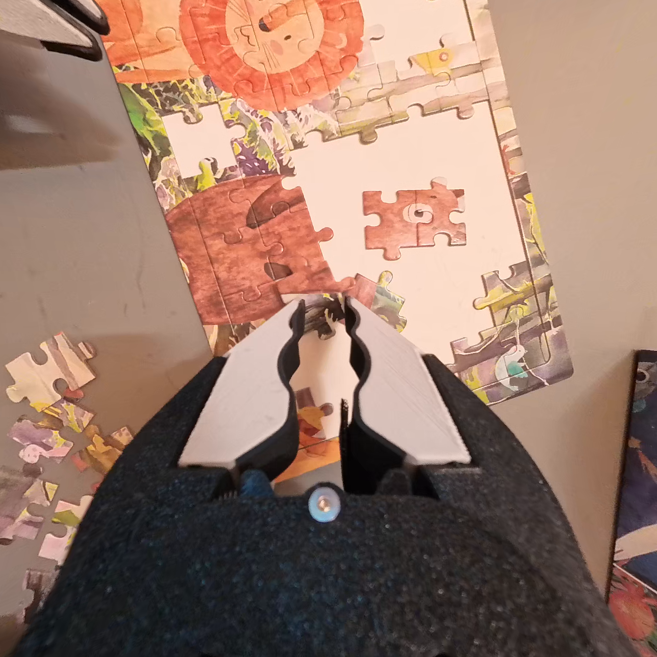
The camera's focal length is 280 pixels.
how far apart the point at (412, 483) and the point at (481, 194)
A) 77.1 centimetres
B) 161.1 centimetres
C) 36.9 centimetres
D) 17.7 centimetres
D)
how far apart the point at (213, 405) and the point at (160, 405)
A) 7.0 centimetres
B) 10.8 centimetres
B)
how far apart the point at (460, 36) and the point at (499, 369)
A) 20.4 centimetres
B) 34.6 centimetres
A)
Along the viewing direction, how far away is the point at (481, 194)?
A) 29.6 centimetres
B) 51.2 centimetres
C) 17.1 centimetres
C)
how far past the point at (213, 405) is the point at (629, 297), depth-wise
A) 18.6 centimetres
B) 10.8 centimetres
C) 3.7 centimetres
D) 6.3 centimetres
B)
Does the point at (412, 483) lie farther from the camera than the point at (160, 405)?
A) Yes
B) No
B)
